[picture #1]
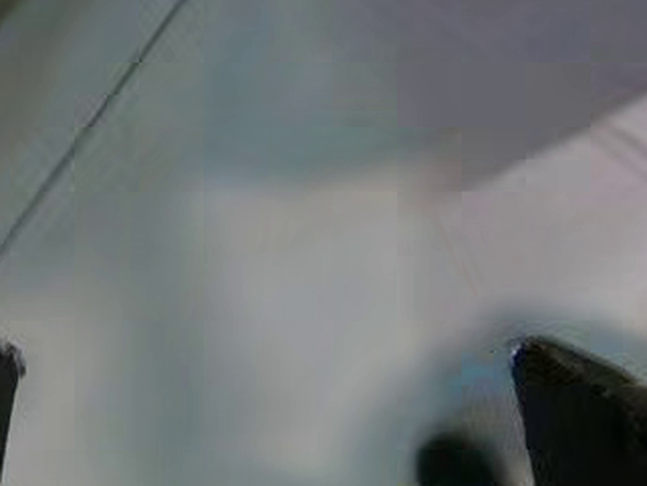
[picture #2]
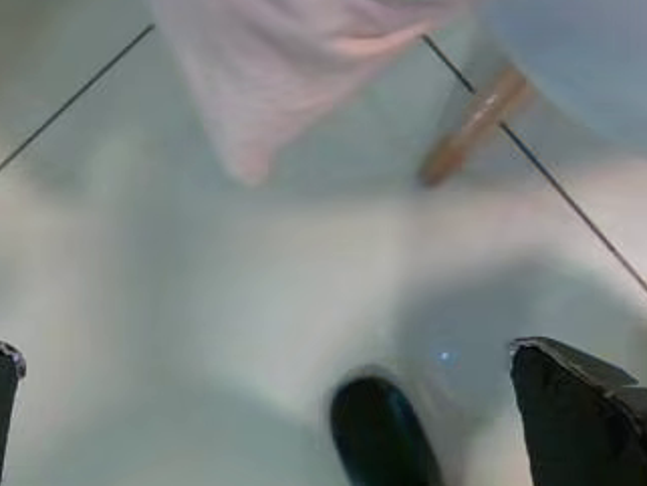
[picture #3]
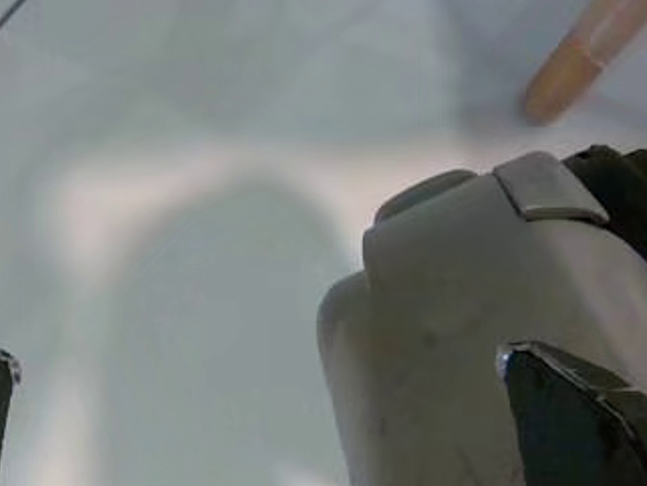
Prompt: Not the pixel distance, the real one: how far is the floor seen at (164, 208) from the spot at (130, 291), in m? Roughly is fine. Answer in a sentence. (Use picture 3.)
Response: The vector from the floor seen at (164, 208) to the spot at (130, 291) has a length of 0.06 m.

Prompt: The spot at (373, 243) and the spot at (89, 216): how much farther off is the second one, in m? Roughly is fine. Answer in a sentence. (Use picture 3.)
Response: From the viewpoint, the spot at (89, 216) is farther than the spot at (373, 243) by approximately 0.33 m.

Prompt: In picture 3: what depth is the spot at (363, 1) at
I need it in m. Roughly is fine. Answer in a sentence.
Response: The spot at (363, 1) lies at roughly 0.50 m from the camera.

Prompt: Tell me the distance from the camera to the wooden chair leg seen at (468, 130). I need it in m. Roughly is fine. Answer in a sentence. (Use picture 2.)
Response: Relative to the camera, the wooden chair leg seen at (468, 130) sits at a depth of 0.69 m.

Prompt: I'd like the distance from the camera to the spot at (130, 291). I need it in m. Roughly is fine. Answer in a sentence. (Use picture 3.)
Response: By my estimate, the spot at (130, 291) is 0.52 m from the camera.

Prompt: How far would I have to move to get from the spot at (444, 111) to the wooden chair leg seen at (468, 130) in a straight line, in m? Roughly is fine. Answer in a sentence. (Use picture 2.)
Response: The Euclidean distance from the spot at (444, 111) to the wooden chair leg seen at (468, 130) measures 0.04 m.

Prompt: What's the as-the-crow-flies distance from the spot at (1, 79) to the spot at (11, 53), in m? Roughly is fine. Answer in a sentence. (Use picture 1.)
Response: The segment joining the spot at (1, 79) and the spot at (11, 53) has a length of 0.03 m.

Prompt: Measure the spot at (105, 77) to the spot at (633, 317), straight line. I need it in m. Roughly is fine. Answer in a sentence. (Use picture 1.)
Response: In the real scene, the spot at (105, 77) and the spot at (633, 317) are separated by 0.50 m, point to point.

